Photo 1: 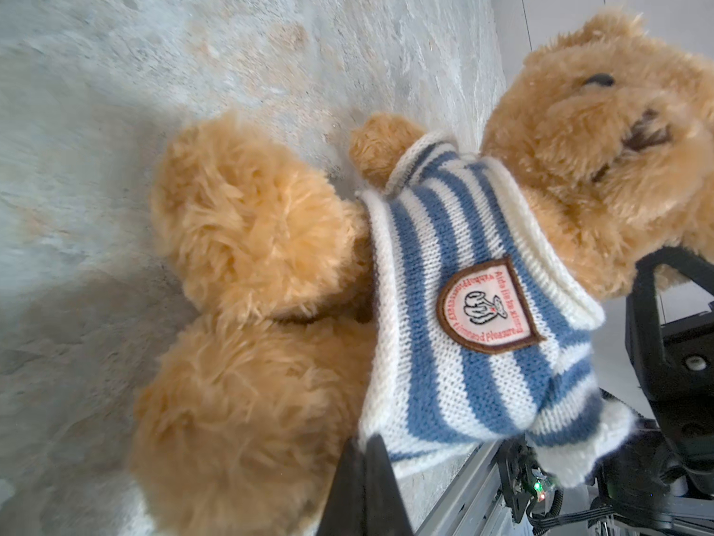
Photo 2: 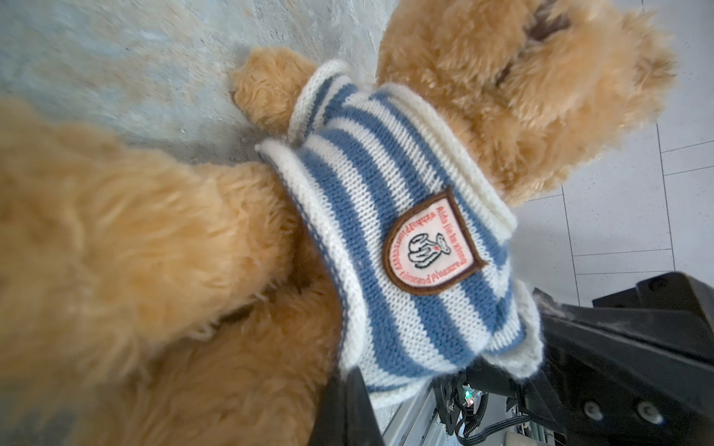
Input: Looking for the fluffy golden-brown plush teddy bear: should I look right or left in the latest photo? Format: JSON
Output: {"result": "left"}
